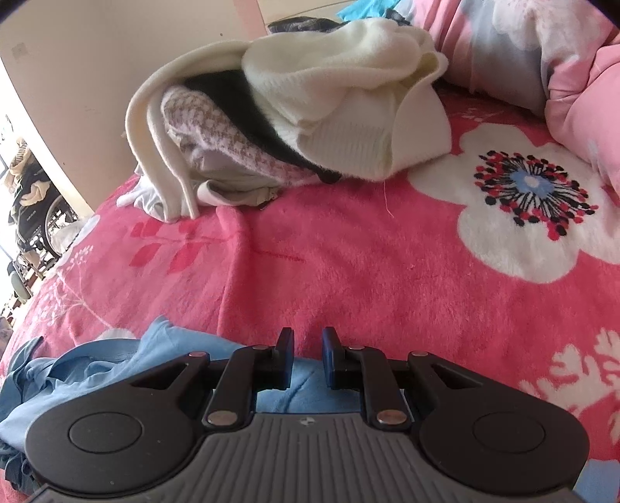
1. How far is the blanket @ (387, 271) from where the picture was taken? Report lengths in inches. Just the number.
7.3
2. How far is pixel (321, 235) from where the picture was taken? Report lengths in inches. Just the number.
9.1
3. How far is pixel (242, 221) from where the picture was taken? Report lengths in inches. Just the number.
10.7
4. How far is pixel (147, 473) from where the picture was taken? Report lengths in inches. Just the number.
1.4
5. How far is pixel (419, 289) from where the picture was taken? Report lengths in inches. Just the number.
6.6
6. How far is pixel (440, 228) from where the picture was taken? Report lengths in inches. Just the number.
7.7
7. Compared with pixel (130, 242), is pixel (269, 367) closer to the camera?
yes
